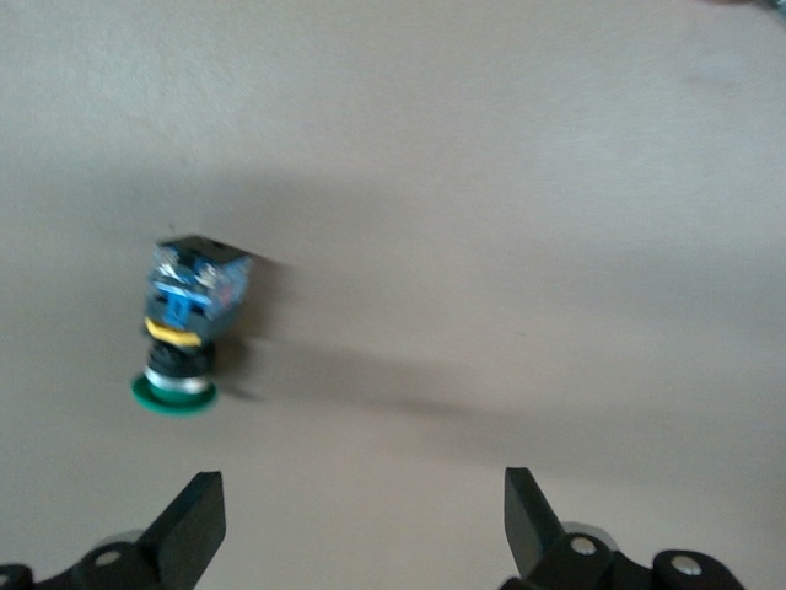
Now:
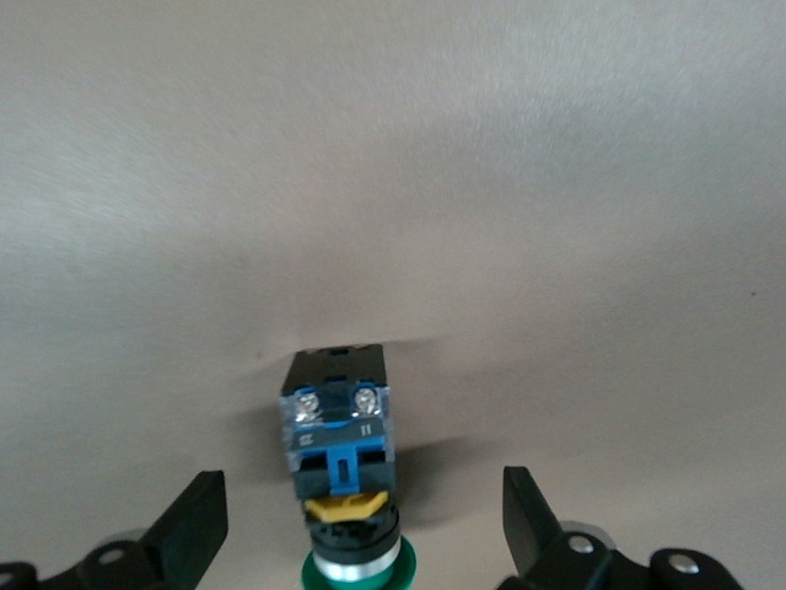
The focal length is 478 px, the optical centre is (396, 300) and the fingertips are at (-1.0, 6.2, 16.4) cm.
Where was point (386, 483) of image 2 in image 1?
[200, 330]
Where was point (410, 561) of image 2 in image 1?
[211, 400]
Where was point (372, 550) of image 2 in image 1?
[180, 374]
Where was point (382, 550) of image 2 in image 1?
[186, 376]
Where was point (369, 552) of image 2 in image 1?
[177, 374]
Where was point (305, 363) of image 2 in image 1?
[191, 240]
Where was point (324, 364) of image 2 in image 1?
[199, 244]
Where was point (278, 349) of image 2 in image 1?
[184, 228]
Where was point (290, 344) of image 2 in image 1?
[193, 228]
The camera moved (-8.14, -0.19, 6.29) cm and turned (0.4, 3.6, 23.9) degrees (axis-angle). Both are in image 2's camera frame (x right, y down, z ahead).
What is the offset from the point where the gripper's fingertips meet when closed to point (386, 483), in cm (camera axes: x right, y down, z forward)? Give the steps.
Match in image 1: (200, 330)
Lens distortion: small
With the camera's turn undone = (200, 330) rotated by (-0.4, -3.6, -23.9) degrees = (195, 419)
Shift in x = 195 - 386 = -191 px
Pixels from centre = 195 - 396 = -201 px
Depth = (focal length * move right - pixels from centre * move ahead) / shift = (478 * (-8.14) - (-201) * 6.29) / (-191) = (-3890.92 - (-1264.29)) / (-191) = -2626.63 / (-191) = 13.8 cm
Right of the camera = (x - centre x) * depth / focal length = (386 - 396) * 13.8 / 478 = -0.3 cm
Down from the camera = (y - centre y) * depth / focal length = (483 - 300) * 13.8 / 478 = 5.3 cm
Offset = (right, down, depth) - fingertips = (-0.3, 5.3, 13.8) - (-1.0, 6.2, 16.4) = (0.7, -0.9, -2.6) cm
Between the fingers? maybe
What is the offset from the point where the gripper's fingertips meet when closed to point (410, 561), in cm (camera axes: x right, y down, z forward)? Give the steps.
Match in image 1: (211, 400)
Lens distortion: small
With the camera's turn undone = (211, 400) rotated by (-0.4, -3.6, -23.9) degrees = (235, 480)
Shift in x = 235 - 410 = -175 px
Pixels from centre = 235 - 396 = -161 px
Depth = (focal length * move right - pixels from centre * move ahead) / shift = (478 * (-8.14) - (-161) * 6.29) / (-175) = (-3890.92 - (-1012.69)) / (-175) = -2878.23 / (-175) = 16.4 cm
Right of the camera = (x - centre x) * depth / focal length = (410 - 396) * 16.4 / 478 = 0.5 cm
Down from the camera = (y - centre y) * depth / focal length = (561 - 300) * 16.4 / 478 = 9.0 cm
Offset = (right, down, depth) - fingertips = (0.5, 9.0, 16.4) - (-1.0, 6.2, 16.4) = (1.5, 2.8, 0.0) cm
Between the fingers? no
